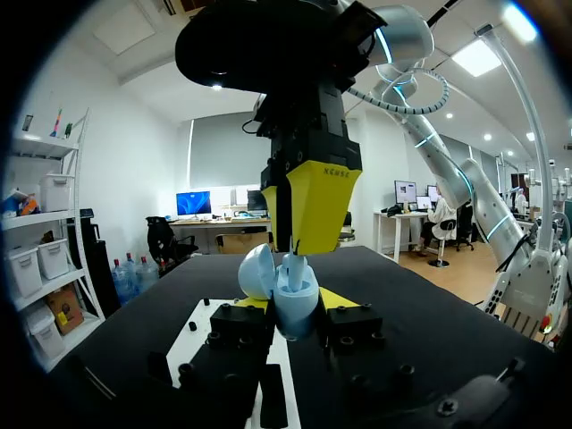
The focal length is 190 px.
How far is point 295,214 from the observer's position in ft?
0.26

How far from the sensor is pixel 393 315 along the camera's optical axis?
0.25m

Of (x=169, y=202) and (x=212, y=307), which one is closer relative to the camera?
(x=212, y=307)

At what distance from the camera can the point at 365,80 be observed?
1.80 m

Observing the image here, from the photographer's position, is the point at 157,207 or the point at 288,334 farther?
the point at 157,207

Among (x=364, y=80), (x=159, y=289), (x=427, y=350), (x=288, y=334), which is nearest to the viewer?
(x=288, y=334)

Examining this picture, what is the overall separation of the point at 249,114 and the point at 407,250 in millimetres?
3576

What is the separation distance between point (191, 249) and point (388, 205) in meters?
2.95

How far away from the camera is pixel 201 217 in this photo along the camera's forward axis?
8.555 feet

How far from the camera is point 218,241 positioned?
56.86 inches

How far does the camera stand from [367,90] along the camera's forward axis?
2.03m

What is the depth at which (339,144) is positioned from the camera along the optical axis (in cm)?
7.1

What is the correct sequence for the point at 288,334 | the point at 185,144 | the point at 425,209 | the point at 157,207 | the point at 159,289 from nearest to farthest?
the point at 288,334 < the point at 159,289 < the point at 157,207 < the point at 425,209 < the point at 185,144

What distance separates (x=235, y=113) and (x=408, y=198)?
3182 millimetres

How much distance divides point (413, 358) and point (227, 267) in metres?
0.52

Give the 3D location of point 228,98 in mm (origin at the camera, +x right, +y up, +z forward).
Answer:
(-976, 1750, 2232)

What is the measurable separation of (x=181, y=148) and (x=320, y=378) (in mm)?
3590

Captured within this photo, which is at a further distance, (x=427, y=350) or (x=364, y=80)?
(x=364, y=80)

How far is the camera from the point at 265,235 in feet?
4.78

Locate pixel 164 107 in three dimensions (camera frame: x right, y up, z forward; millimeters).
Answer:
(-1962, 1656, 1943)

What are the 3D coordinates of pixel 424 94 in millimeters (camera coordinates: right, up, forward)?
(1862, 1776, 1768)

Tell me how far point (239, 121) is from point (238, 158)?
0.69 metres

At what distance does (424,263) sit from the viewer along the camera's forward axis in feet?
6.91
